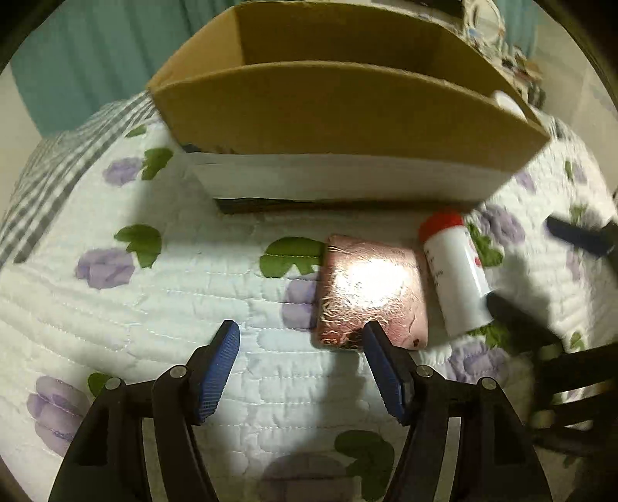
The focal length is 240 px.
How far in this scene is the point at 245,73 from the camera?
0.202 feet

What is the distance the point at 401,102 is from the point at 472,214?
0.139 m

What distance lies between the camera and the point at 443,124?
7.9 cm

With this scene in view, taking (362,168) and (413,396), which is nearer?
(413,396)

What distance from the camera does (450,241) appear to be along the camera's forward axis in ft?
0.397

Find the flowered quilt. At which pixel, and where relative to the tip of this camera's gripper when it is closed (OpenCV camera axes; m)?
[154, 309], offset (-0.080, -0.010, -0.018)

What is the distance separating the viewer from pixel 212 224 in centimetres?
15.2

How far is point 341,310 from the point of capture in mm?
122

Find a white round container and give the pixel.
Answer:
(509, 102)

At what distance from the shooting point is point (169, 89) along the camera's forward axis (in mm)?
61

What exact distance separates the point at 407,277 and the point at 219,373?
11.2 cm

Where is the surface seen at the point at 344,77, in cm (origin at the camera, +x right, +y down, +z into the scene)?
(1.6, -6.7, 6.4)

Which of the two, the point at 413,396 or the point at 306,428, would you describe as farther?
the point at 306,428

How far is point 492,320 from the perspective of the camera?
0.312ft

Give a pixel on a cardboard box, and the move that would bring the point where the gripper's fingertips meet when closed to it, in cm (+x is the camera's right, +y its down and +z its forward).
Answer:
(309, 115), offset (0.4, -9.4, -5.0)

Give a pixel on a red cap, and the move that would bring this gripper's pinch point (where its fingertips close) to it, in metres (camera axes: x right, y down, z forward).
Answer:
(442,223), offset (0.088, -0.060, -0.003)

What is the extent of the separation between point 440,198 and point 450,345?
0.099 m

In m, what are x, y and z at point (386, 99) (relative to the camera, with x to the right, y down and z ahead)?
(0.034, -0.064, 0.072)

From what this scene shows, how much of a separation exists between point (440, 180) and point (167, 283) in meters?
0.175

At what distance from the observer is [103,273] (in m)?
0.109
